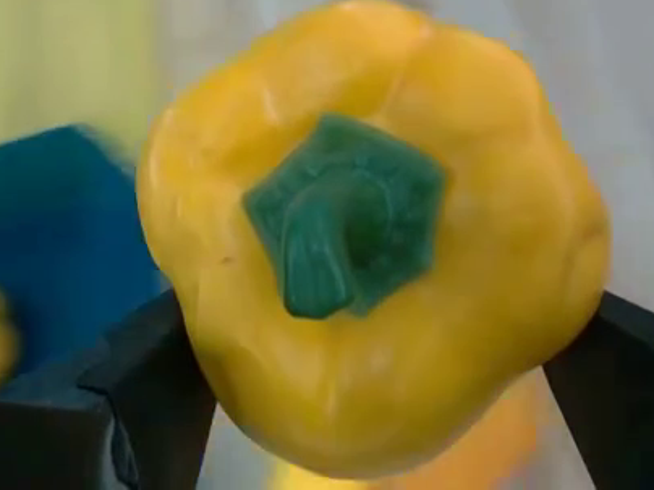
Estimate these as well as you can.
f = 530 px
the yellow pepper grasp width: 6.1 cm
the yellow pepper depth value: 6.8 cm
